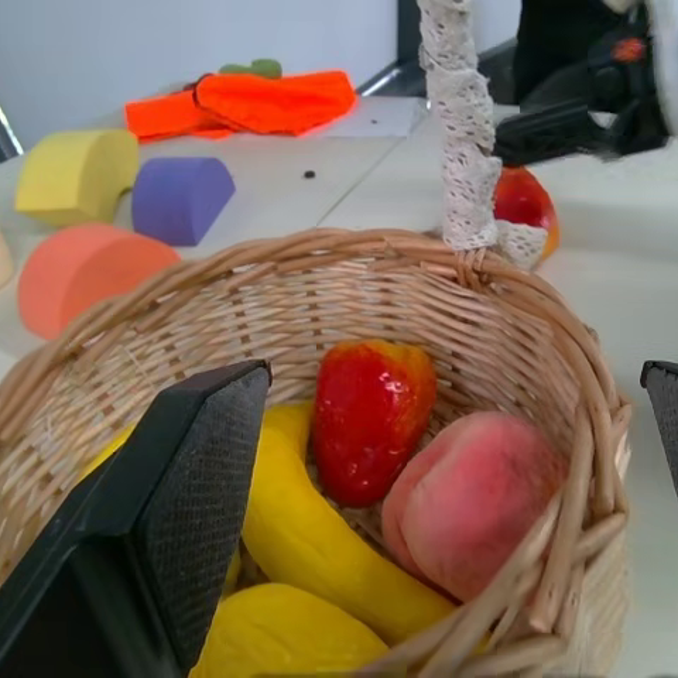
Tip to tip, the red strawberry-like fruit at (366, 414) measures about 6.8 centimeters.
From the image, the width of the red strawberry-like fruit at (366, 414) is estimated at 4.7 centimeters.
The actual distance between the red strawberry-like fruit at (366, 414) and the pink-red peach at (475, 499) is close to 6.8 centimeters.
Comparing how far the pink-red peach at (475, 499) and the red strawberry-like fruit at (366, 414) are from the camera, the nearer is the pink-red peach.
